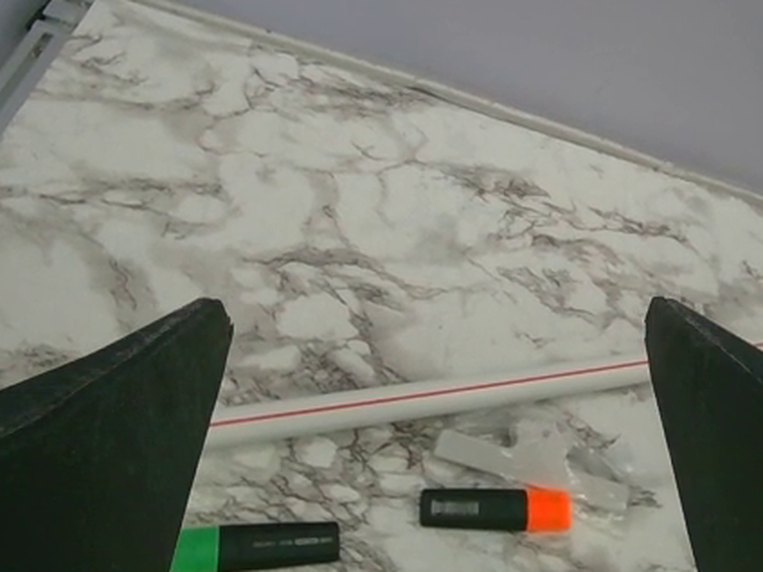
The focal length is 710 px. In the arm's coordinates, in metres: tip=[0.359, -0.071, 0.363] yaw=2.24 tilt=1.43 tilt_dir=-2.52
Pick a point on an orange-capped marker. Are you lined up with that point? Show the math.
Orange-capped marker: at (499, 511)
Going straight down, the gripper lands at: (299, 537)
Offset right in the picture ~ 0.130 m
Offset up in the picture ~ 0.019 m
Picture right, in the arm's axes = (cos(yaw), sin(yaw)) = (cos(2.24), sin(2.24)) = (-0.620, 0.784)
Picture up, in the arm's axes = (-sin(yaw), cos(yaw)) = (-0.784, -0.620)
Move = offset right * picture right + offset up * picture up = 0.130 * (-0.620, 0.784) + 0.019 * (-0.784, -0.620) = (-0.095, 0.090) m
New position = tip + move = (0.359, -0.071) + (-0.095, 0.090) = (0.264, 0.019) m
Distance to move = sqrt((-0.095)**2 + 0.090**2) = 0.131 m
Lined up (within 0.02 m)? 0.131 >= 0.02, so no
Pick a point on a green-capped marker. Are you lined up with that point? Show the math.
Green-capped marker: at (256, 551)
Going straight down, the gripper lands at: (299, 537)
Offset right in the picture ~ -0.025 m
Offset up in the picture ~ -0.009 m
Picture right, in the arm's axes = (cos(yaw), sin(yaw)) = (cos(2.24), sin(2.24)) = (-0.620, 0.784)
Picture up, in the arm's axes = (-sin(yaw), cos(yaw)) = (-0.784, -0.620)
Move = offset right * picture right + offset up * picture up = -0.025 * (-0.620, 0.784) + (-0.009) * (-0.784, -0.620) = (0.023, -0.014) m
New position = tip + move = (0.359, -0.071) + (0.023, -0.014) = (0.382, -0.085) m
Distance to move = sqrt(0.023**2 + (-0.014)**2) = 0.027 m
Lined up (within 0.02 m)? 0.027 >= 0.02, so no
